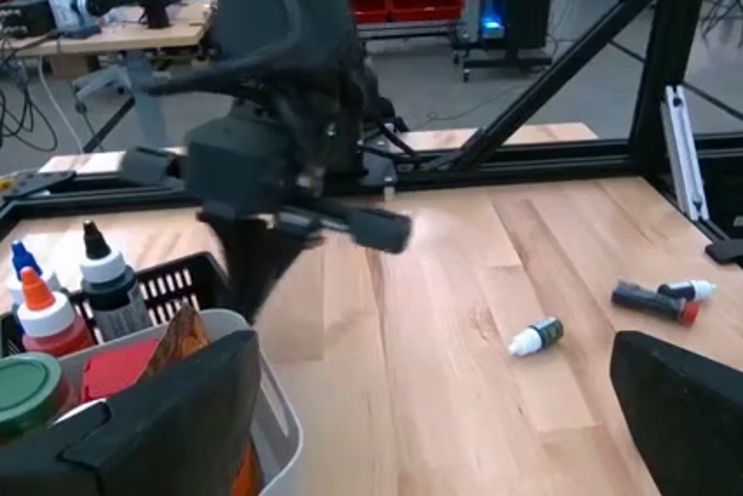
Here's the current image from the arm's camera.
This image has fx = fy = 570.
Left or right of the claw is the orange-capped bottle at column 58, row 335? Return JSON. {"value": "left"}
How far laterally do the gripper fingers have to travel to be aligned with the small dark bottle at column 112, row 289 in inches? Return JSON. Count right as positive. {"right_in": -7.8}
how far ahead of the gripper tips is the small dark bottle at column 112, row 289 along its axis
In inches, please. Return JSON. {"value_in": 9.9}
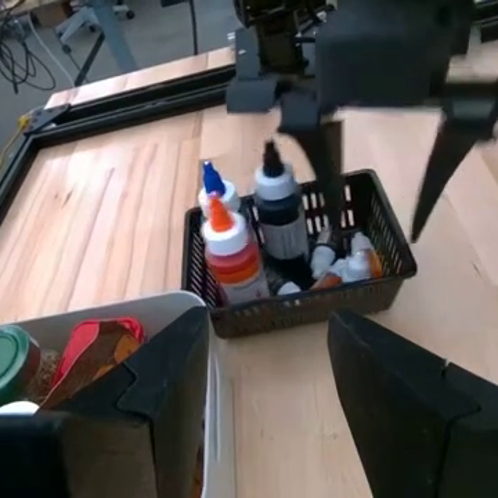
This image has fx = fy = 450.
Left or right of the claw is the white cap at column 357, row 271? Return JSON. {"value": "right"}
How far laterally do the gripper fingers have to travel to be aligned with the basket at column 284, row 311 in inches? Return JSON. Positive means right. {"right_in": 1.0}
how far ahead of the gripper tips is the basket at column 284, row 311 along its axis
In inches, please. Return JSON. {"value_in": 7.1}
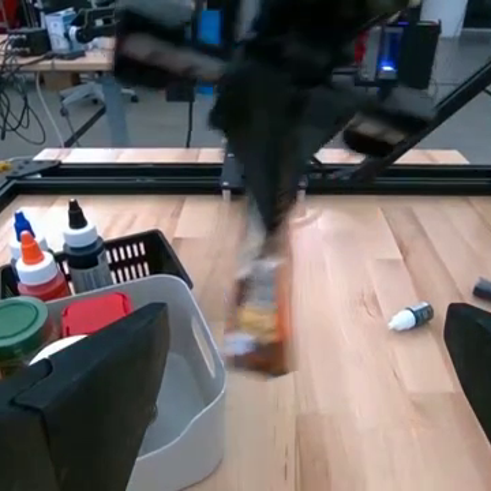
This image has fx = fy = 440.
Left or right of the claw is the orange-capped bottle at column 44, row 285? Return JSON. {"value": "left"}
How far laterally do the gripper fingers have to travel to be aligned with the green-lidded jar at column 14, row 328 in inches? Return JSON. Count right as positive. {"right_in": -6.3}
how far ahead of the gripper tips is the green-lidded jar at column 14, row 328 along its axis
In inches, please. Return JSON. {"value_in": 5.0}
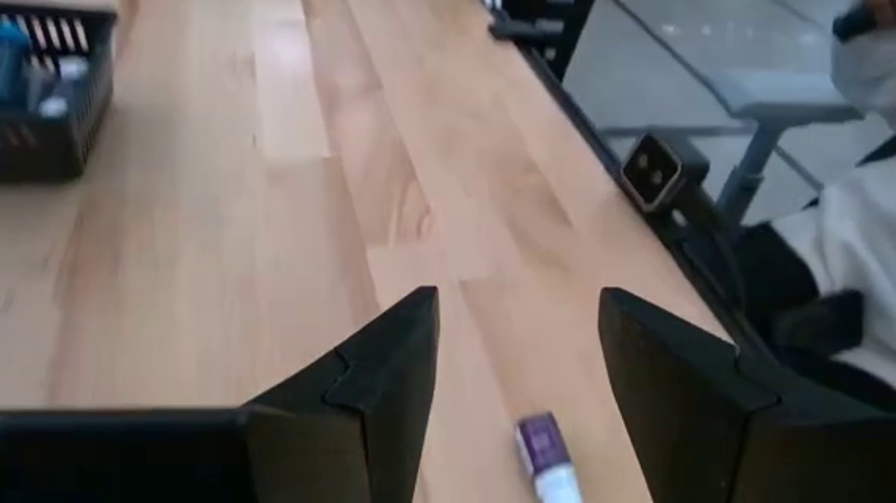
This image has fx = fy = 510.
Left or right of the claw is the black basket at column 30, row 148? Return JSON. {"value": "left"}
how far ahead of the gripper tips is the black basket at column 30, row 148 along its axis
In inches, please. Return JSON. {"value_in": 5.7}
